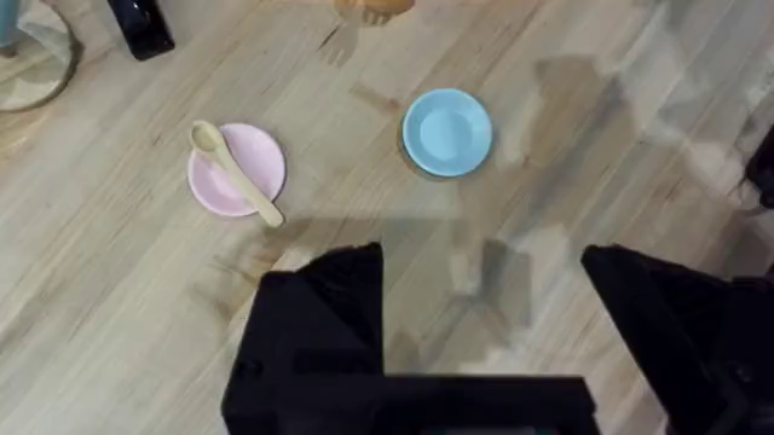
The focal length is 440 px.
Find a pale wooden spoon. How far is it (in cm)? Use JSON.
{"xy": [208, 140], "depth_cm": 36.6}
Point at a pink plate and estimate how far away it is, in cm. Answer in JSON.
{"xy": [256, 151], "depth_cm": 37.6}
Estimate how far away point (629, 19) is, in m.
0.42
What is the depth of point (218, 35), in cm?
39.1
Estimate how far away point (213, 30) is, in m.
0.39
